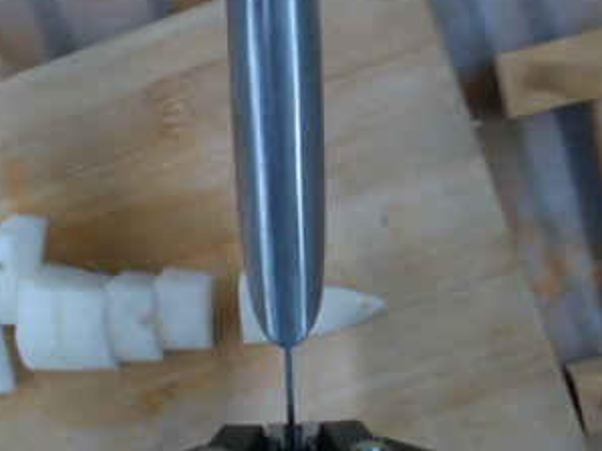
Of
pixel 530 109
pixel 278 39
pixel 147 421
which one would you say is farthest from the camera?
pixel 147 421

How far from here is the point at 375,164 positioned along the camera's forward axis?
0.31m

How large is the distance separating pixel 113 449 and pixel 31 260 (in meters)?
0.08

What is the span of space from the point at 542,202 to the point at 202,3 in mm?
139

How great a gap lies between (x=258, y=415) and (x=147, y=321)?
56 millimetres

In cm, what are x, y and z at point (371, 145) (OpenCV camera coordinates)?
(2.4, -2.7, 30.6)

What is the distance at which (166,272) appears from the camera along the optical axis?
0.994ft

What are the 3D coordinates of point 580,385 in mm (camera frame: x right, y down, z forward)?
(97, 56, 319)

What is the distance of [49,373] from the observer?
0.33 meters

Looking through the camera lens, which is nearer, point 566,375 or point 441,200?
point 441,200

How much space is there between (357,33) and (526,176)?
8.0cm

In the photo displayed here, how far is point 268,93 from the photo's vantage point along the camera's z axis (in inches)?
6.49

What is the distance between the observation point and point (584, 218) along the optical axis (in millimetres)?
323

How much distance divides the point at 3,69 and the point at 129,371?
0.12m

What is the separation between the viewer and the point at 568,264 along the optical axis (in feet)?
1.07

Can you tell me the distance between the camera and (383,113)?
0.30m

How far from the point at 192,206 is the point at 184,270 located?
0.073ft

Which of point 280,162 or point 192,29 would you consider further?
point 192,29

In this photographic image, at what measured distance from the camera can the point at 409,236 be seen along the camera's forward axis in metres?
0.31

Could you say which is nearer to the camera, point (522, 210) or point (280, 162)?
point (280, 162)

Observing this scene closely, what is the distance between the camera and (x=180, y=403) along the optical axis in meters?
0.32

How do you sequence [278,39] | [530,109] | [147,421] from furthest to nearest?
[147,421] > [530,109] > [278,39]

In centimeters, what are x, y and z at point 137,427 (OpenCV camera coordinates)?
(-5.8, 7.2, 32.7)
